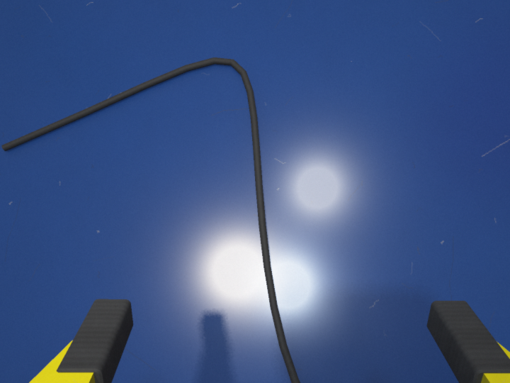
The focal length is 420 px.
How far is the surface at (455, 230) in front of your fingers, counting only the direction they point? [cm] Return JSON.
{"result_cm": 9.6}

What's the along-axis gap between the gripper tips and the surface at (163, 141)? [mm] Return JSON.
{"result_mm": 139}

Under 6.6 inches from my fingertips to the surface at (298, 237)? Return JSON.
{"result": true}

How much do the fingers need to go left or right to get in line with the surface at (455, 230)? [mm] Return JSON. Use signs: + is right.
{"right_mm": 99}

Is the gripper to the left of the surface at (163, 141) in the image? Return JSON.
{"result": false}

